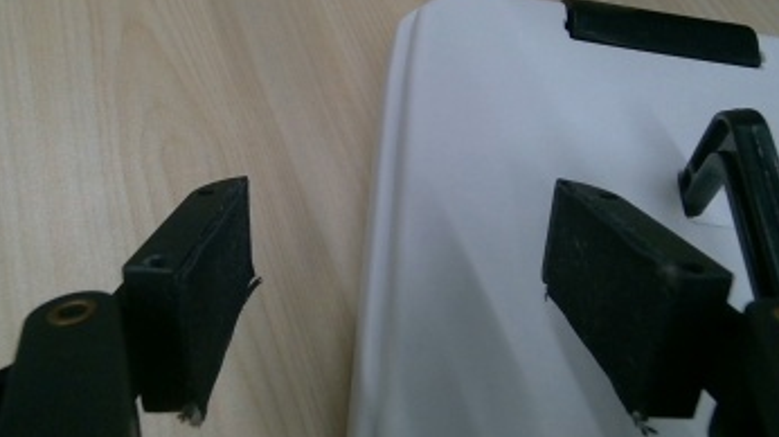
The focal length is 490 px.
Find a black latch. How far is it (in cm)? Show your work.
Pixel: (658, 30)
Edges: (567, 17), (756, 48)
Size in the image = √((756 - 567)² + (48 - 17)²) = 192 px
Physical size ≈ 6.6 cm
Distance from the camera = focal length · physical size / size in the image = 490 · 6.6 / 192 = 16.8 cm
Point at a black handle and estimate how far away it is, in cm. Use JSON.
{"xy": [748, 183], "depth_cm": 10.1}
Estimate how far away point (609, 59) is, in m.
0.159
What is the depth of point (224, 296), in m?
0.082
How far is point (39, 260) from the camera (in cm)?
14.3
